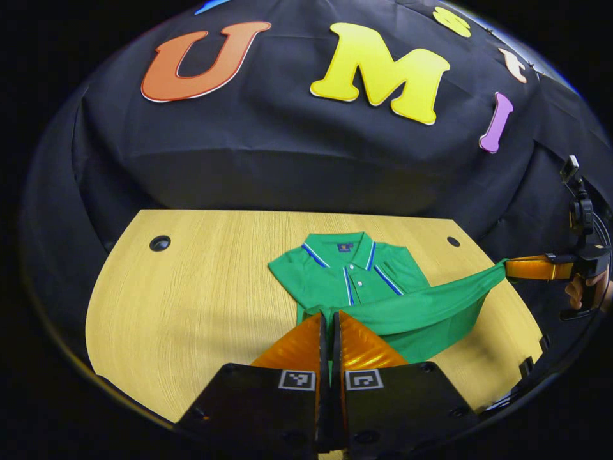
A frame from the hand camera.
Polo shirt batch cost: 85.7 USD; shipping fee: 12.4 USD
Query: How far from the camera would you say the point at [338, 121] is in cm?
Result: approx. 38.7 centimeters
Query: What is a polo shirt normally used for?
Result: wearing on the upper body
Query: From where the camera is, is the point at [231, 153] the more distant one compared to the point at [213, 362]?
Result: yes
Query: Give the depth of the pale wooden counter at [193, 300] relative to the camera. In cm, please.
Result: approx. 28.0 centimeters
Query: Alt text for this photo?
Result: Grippers handle a green polo shirt on a wooden table in front of a black cloth with colorful letters.
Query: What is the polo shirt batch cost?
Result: 85.7 USD
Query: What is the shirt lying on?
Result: a light wooden table
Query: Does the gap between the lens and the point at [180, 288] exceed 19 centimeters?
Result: yes
